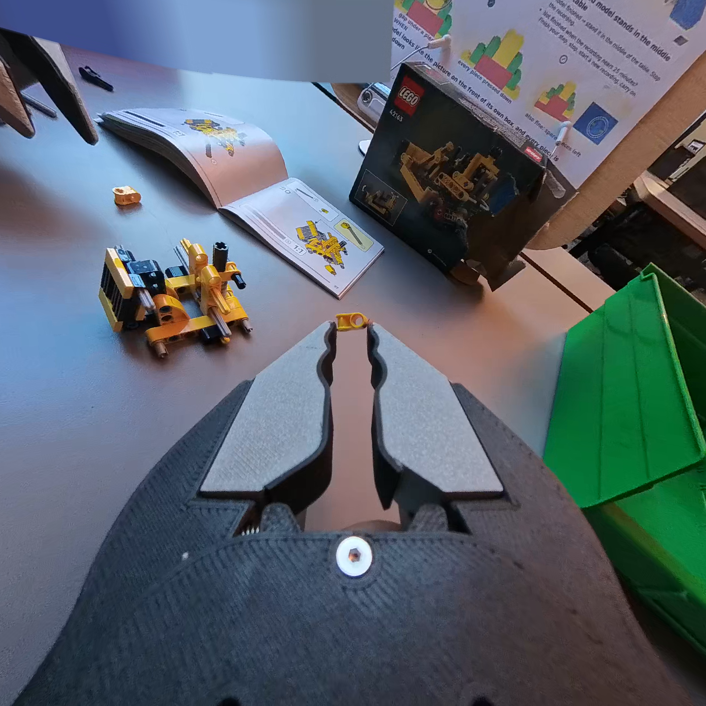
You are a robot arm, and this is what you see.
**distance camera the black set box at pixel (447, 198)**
28.1 centimetres

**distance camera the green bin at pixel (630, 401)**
19.7 centimetres

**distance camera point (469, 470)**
6.8 centimetres

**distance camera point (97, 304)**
16.1 centimetres

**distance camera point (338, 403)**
19.0 centimetres

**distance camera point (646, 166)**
29.0 centimetres

